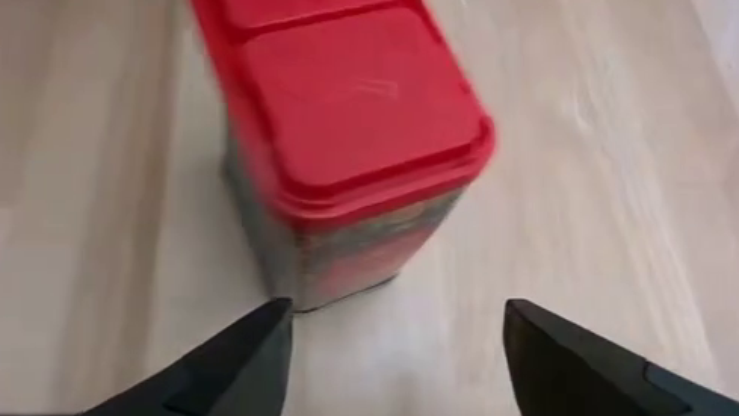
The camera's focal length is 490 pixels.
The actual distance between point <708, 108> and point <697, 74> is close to 1.8 centimeters.
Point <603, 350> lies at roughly 7.9 centimeters from the camera.
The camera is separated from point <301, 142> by 8.4 centimeters.
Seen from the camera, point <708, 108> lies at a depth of 22.0 centimeters.
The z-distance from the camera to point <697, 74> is 22.7 centimeters.
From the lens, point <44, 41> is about 18.0 centimeters away.
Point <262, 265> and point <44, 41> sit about 12.0 centimeters from each other.
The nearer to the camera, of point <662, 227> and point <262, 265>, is point <262, 265>.
